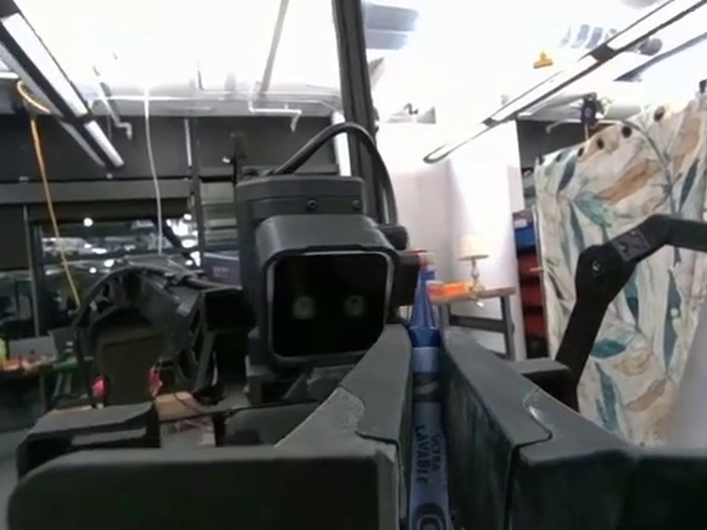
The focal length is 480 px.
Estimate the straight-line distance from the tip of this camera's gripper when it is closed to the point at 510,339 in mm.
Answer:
4084

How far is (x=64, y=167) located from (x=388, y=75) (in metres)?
2.546

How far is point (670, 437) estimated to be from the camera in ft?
5.849

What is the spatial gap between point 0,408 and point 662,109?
4289 mm

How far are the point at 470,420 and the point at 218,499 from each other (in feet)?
0.176

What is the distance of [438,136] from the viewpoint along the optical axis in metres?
4.351

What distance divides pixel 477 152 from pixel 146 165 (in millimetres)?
2853

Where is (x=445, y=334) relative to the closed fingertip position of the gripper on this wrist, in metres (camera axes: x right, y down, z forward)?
(0.003, -0.005, -0.007)

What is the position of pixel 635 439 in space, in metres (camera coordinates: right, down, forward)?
(1.213, 0.751, 1.960)

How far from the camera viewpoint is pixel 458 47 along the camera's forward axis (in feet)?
11.187

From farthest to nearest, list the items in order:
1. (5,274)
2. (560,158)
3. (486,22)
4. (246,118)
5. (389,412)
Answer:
(246,118) → (5,274) → (486,22) → (560,158) → (389,412)

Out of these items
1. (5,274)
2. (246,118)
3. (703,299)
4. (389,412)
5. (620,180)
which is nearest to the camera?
(389,412)

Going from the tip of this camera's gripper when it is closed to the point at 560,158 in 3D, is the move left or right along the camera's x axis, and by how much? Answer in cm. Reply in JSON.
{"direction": "right", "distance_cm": 105.8}

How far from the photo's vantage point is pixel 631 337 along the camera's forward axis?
6.507 feet

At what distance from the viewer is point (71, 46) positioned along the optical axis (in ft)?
10.203

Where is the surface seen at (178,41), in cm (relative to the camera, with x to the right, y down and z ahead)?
(-115.1, -147.8, 322.8)

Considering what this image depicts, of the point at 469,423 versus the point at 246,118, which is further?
the point at 246,118

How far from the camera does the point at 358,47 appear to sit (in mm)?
652

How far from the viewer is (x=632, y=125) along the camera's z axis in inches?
73.65

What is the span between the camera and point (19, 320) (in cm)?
353.2

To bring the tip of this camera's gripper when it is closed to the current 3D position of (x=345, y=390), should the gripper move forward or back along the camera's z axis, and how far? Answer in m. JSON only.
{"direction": "back", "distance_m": 0.034}

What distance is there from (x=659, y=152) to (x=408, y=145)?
8.754 feet

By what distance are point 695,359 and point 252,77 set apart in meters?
3.394

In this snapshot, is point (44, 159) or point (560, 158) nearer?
point (560, 158)

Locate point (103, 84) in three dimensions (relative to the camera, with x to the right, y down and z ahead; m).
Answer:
(-1.780, -1.290, 3.508)

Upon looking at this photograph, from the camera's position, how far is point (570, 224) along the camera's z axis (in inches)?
91.42
